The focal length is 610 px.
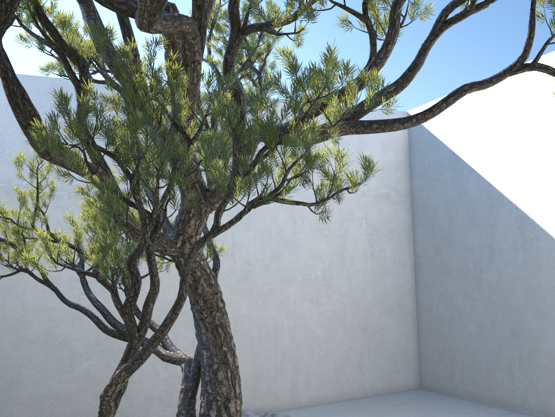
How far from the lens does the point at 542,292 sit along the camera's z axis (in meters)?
4.59

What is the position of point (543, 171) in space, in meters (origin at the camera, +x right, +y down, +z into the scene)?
(2.02, -0.28, 4.62)

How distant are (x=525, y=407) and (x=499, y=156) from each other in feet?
6.67

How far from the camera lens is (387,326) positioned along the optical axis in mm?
5771

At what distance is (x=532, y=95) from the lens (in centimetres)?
475

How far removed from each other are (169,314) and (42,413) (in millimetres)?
3533

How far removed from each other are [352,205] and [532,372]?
2.15 meters

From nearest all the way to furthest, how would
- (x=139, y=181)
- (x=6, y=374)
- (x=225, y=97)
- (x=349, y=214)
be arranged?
(x=139, y=181)
(x=225, y=97)
(x=6, y=374)
(x=349, y=214)

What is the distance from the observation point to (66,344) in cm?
451

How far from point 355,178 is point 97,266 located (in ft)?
2.39

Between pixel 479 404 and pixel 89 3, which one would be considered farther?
pixel 479 404

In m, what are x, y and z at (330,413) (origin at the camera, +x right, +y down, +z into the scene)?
(0.45, 1.73, 5.00)

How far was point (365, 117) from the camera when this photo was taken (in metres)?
5.92

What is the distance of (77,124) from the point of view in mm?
1307

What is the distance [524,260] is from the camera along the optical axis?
4.75 metres

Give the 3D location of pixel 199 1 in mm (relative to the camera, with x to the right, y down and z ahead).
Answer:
(-190, -501, 1537)

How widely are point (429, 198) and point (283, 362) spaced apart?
208 cm

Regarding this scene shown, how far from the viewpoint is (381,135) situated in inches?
236

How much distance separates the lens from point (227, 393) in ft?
6.39

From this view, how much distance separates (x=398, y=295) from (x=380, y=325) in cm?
36

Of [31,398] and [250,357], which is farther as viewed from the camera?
[250,357]

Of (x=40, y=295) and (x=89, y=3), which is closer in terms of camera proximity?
(x=89, y=3)

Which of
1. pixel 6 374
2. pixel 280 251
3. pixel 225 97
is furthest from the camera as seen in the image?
pixel 280 251
